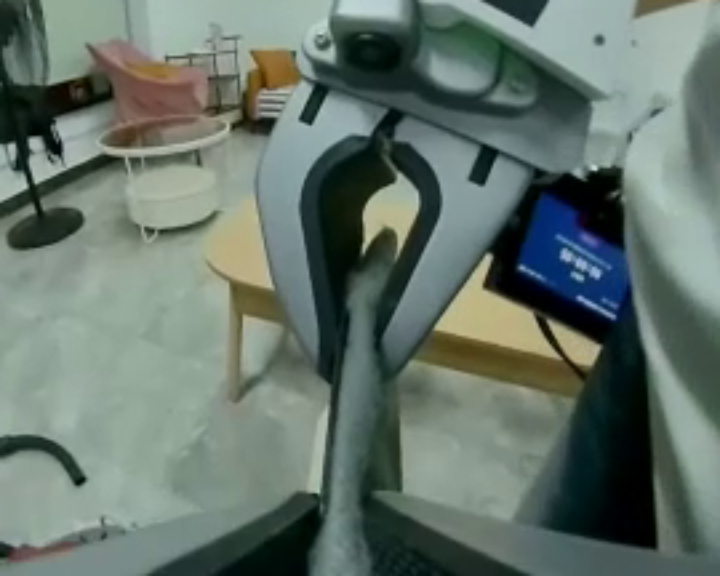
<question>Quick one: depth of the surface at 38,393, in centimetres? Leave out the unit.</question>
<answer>97.2</answer>
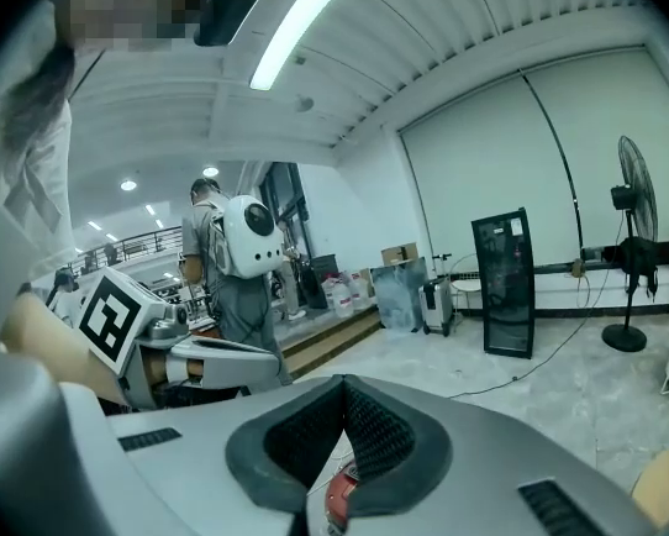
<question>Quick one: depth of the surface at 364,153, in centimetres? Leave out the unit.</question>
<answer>258.0</answer>
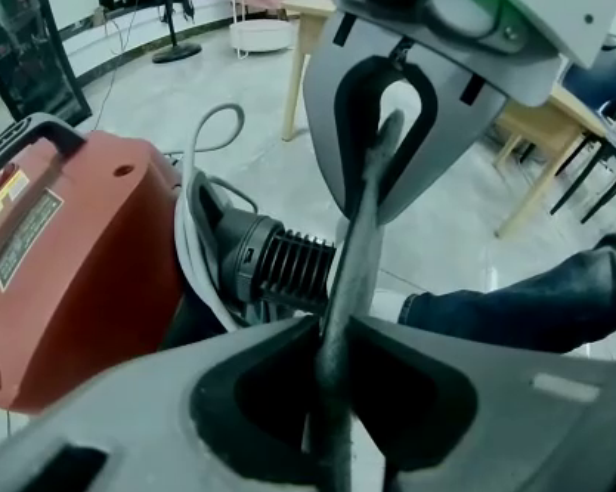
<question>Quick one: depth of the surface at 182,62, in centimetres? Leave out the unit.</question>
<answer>115.3</answer>
